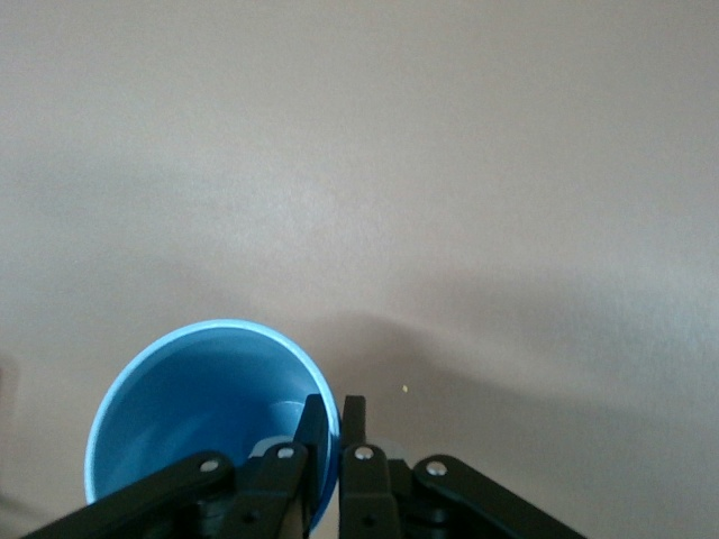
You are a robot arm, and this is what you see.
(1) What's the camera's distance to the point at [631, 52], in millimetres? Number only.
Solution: 237
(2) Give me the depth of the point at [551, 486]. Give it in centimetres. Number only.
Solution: 25.1
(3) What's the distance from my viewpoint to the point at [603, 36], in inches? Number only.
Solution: 9.4
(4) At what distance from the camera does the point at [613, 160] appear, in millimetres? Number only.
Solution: 241
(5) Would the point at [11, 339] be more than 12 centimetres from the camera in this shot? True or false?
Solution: True.
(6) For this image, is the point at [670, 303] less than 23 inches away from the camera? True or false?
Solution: True.
